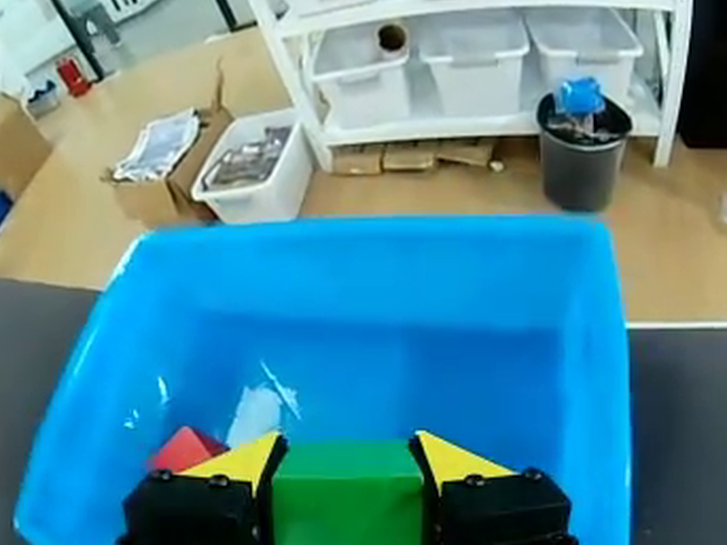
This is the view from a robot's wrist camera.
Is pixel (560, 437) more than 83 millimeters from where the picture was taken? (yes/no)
yes
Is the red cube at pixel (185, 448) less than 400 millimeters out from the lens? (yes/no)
yes
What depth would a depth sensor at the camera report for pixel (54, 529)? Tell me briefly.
Pixel (54, 529) is at a depth of 141 millimeters.
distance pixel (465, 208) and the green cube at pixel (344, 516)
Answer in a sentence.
The 3D distance between pixel (465, 208) and the green cube at pixel (344, 516) comes to 1233 millimeters.
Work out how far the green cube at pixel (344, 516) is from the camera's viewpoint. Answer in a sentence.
Relative to the camera, the green cube at pixel (344, 516) sits at a depth of 83 millimeters.
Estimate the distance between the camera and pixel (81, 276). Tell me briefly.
The distance between the lens and pixel (81, 276) is 1596 millimeters.
